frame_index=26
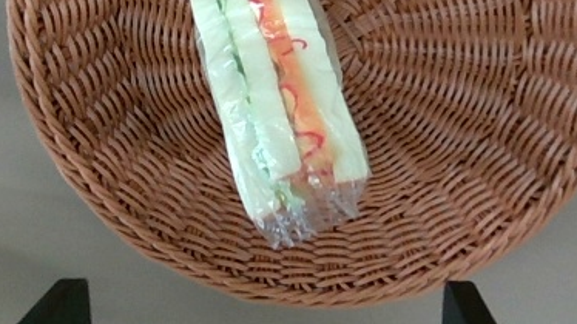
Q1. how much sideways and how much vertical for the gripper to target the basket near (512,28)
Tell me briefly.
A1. Correction is 4.7 inches right and 2.5 inches up.

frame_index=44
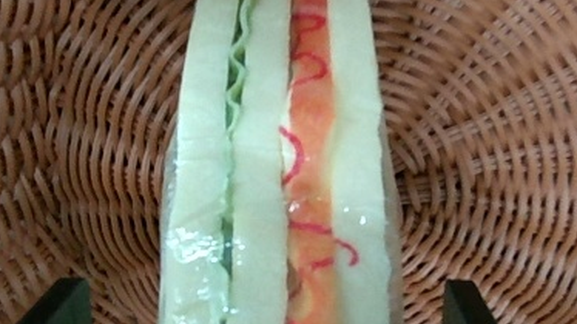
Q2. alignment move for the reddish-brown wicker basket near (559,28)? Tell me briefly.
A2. Just 3.5 inches right and 2.7 inches up.

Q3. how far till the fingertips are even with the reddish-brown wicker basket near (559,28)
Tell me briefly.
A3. 1.5 inches more.

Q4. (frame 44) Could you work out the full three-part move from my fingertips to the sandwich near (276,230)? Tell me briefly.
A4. Approximately 0.1 inches right, 1.1 inches up and 1.0 inches back.

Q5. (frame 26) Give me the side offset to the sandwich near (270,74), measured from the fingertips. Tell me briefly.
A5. For the sandwich near (270,74): 0.2 inches left.

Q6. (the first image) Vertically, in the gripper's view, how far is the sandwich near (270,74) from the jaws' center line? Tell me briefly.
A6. I'd say 1.9 inches up.

